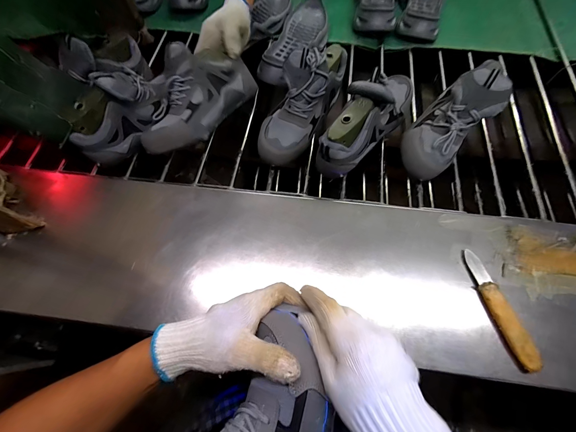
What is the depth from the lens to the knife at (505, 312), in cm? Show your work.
Edges: (462, 250), (538, 371)
Physical size parallel to the image plane ≈ 20.1 cm
Size in pixels = √((538 − 462)² + (371 − 250)²) = 143 px
Focal length ≈ 260 px
Distance from the camera = focal length × physical size / size in pixels = 260 × 20.1 / 143 = 36.5 cm
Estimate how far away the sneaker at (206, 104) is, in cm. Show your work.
Edges: (183, 43), (151, 154)
Physical size parallel to the image plane ≈ 21.4 cm
Size in pixels = √((183 − 151)² + (154 − 43)²) = 116 px
Distance from the camera = focal length × physical size / size in pixels = 260 × 21.4 / 116 = 48.0 cm
